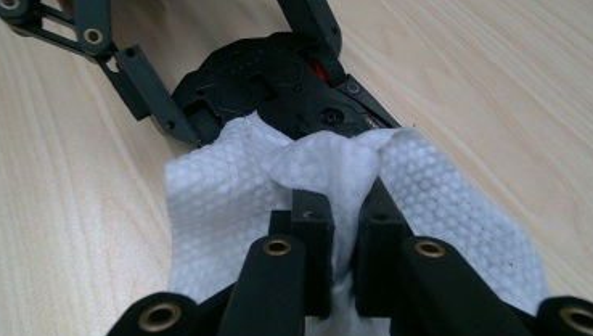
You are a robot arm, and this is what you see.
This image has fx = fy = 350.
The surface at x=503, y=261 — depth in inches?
Close to 3.5 inches.
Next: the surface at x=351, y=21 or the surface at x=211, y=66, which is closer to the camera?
That would be the surface at x=211, y=66.
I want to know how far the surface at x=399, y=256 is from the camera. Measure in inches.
That's 2.8 inches.
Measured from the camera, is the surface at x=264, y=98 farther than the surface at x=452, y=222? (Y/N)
Y
